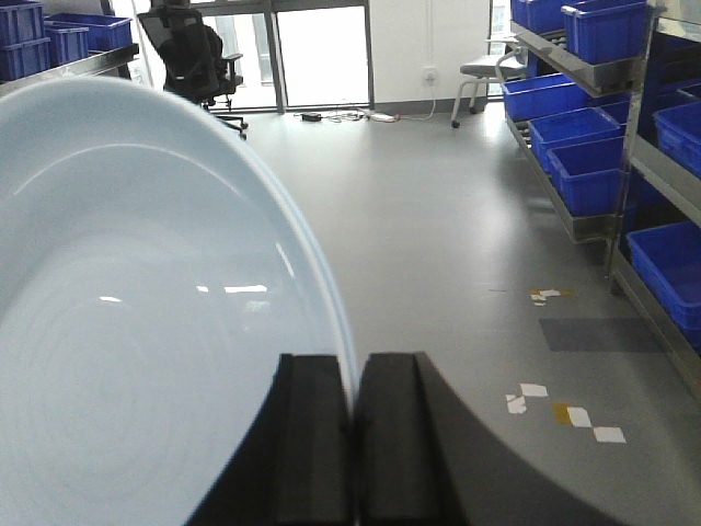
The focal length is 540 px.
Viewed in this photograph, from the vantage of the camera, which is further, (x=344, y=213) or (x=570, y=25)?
(x=344, y=213)

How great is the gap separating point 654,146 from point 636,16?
0.457 meters

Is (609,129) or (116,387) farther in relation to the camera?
(609,129)

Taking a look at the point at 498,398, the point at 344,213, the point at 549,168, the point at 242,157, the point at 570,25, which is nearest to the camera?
the point at 242,157

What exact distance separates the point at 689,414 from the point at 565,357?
34.1 cm

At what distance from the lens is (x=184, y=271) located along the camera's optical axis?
0.520ft

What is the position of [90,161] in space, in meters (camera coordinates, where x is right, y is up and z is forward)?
(-0.080, 0.026, 0.173)

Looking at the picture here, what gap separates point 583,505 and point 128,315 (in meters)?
0.131

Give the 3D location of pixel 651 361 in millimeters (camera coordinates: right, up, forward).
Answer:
(900, -342, 1588)

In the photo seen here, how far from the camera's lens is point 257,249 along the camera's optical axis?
0.498 ft

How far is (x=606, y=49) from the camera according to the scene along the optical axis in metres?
1.782

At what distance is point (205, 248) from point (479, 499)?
112 millimetres

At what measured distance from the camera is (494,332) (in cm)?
177.3

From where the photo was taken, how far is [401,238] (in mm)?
2453

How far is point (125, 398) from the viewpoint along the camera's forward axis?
16.0 cm

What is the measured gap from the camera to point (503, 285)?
2.025m

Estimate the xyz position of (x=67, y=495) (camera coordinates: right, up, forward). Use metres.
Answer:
(-0.082, -0.075, 0.162)

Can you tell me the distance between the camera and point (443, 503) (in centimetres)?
7.4

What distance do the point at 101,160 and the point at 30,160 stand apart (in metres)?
0.025

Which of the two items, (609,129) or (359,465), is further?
(609,129)

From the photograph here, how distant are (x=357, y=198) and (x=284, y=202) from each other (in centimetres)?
280.1

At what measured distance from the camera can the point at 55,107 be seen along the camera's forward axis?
0.520ft

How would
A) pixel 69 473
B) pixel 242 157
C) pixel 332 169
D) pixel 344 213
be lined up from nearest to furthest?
1. pixel 242 157
2. pixel 69 473
3. pixel 344 213
4. pixel 332 169
